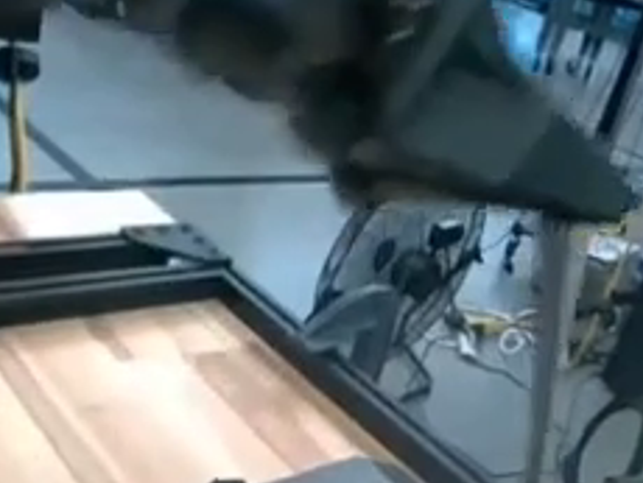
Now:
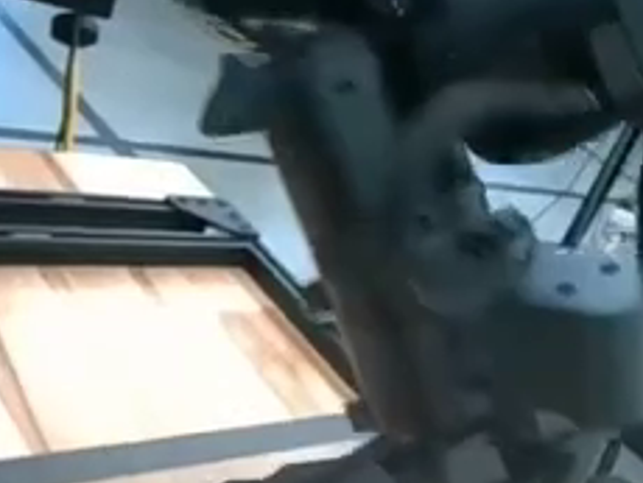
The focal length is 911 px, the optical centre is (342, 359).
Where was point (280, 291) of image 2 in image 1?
[264, 320]
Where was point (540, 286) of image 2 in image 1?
moved
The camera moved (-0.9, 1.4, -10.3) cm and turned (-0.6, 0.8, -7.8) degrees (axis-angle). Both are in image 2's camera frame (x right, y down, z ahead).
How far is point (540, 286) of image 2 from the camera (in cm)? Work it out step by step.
Match in image 1: it moved, so can't triangulate
Estimated depth ≈ 25.0 cm
